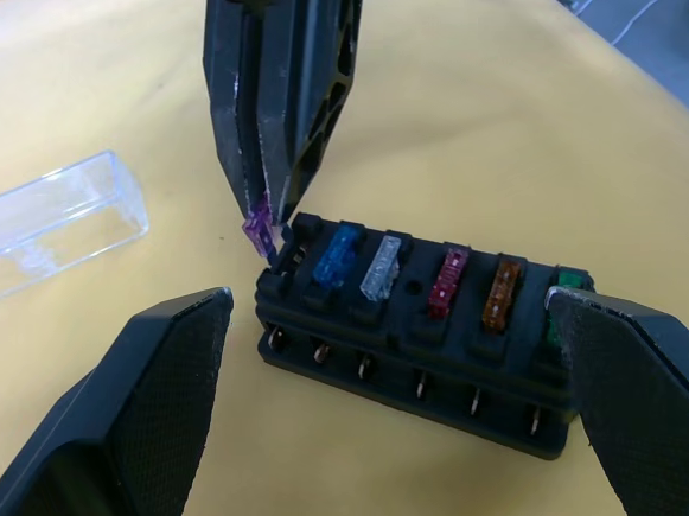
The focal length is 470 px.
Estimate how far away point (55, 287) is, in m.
0.189
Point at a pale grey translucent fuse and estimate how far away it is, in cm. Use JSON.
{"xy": [381, 276], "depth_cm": 13.1}
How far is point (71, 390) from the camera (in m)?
0.066
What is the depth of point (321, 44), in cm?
10.1
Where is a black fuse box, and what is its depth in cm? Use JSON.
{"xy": [496, 387], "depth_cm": 11.7}
